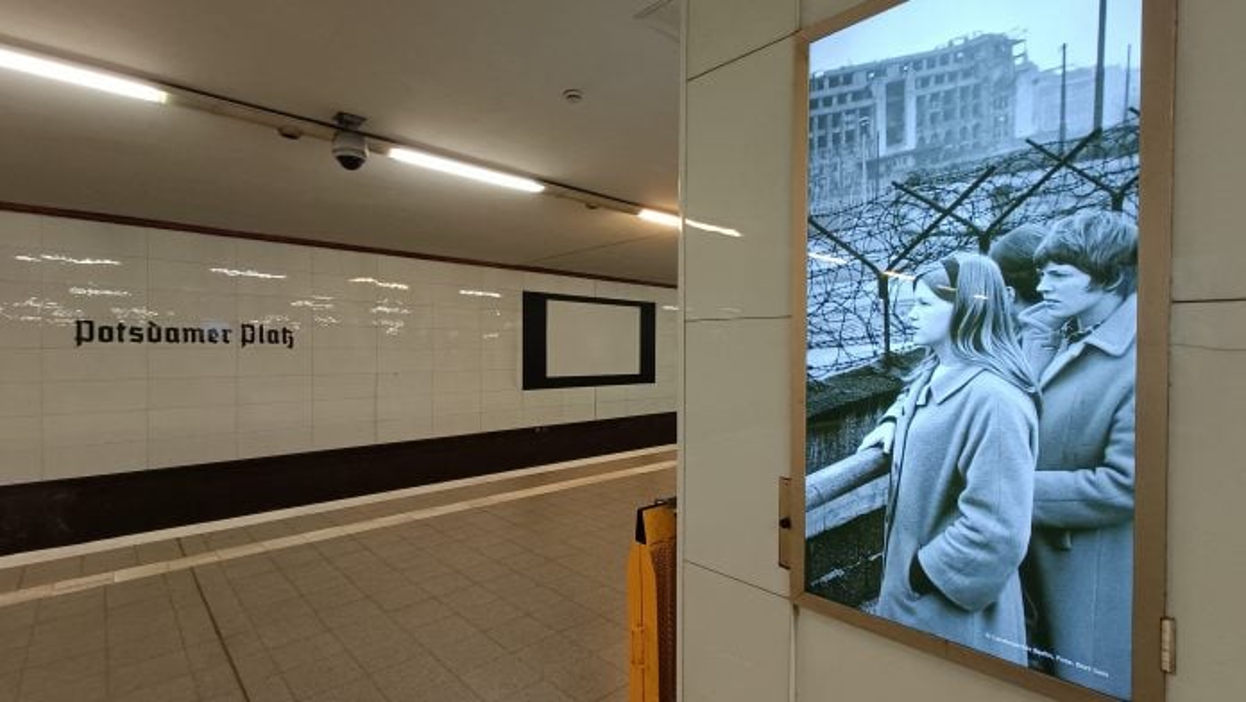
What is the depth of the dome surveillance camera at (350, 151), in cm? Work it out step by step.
Opposite edges: (349, 132), (349, 171)
Real span ≈ 24.0 cm
Span in pixels = 171 - 132 = 39 px
Focal length ≈ 550 px
Depth = focal length × real span / span in pixels = 550 × 24.0 / 39 = 338.5 cm
